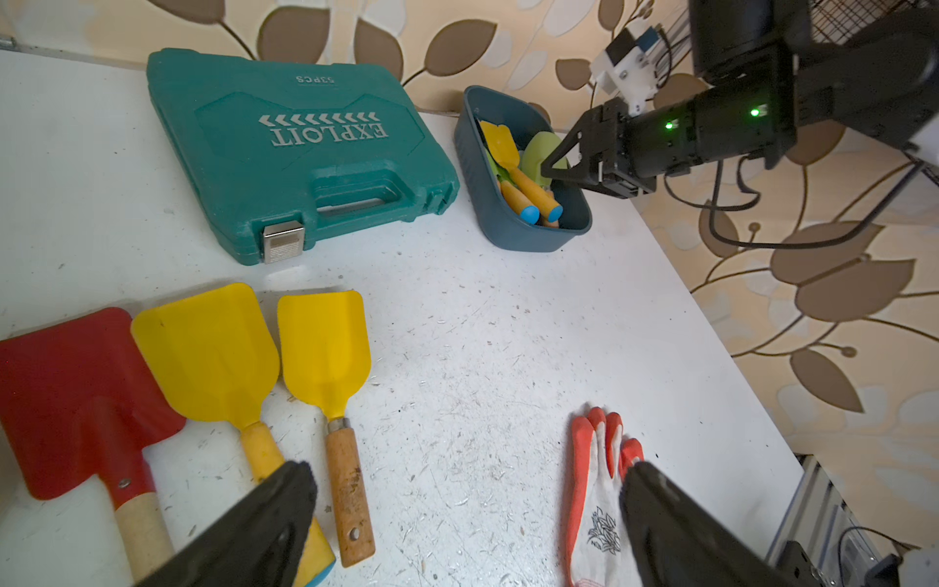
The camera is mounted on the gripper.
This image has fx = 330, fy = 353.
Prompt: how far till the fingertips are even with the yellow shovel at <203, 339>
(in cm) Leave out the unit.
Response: 13.8

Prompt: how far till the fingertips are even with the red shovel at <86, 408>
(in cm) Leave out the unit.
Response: 8.8

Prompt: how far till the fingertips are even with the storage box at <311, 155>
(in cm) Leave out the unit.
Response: 26.1

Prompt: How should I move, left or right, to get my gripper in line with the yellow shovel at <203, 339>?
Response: left

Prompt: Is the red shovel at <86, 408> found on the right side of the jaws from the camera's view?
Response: no

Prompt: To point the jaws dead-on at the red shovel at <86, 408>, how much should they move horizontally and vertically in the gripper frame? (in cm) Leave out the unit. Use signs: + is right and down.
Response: [-23.6, 6.3]

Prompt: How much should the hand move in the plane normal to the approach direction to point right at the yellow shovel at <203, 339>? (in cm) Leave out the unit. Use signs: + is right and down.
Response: [-19.4, 4.9]

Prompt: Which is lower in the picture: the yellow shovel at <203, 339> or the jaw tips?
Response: the jaw tips

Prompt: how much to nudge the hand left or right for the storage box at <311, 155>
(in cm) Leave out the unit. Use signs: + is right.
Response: -14.5

